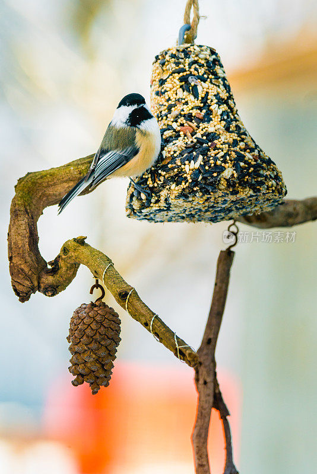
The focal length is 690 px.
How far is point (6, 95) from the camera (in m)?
0.879
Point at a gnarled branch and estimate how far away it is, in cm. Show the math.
Position in the image: (124, 294)
Opposite edges: (66, 241), (196, 363)
Span in pixels = sqrt((196 - 66)**2 + (363 - 241)**2) = 178 px
True span ~ 15.8 cm
Distance = focal length * true span / span in pixels = 690 * 15.8 / 178 = 61.2 cm
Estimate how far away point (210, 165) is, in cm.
59.0
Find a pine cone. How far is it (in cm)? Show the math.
Position in the image: (93, 343)
Opposite edges: (92, 392), (98, 301)
Span in pixels = sqrt((98 - 92)**2 + (392 - 301)**2) = 91 px
True span ~ 8.2 cm
Distance = focal length * true span / span in pixels = 690 * 8.2 / 91 = 62.2 cm
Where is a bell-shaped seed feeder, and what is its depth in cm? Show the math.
Position in the image: (201, 147)
Opposite edges: (181, 45), (215, 221)
Span in pixels = sqrt((215 - 181)**2 + (221 - 45)**2) = 179 px
True span ~ 16.1 cm
Distance = focal length * true span / span in pixels = 690 * 16.1 / 179 = 62.1 cm
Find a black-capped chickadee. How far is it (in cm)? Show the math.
Position in the image: (122, 146)
Opposite edges: (59, 212), (149, 110)
Span in pixels = sqrt((149 - 59)**2 + (212 - 110)**2) = 136 px
True span ~ 12.1 cm
Distance = focal length * true span / span in pixels = 690 * 12.1 / 136 = 61.4 cm
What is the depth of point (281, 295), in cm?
91.0
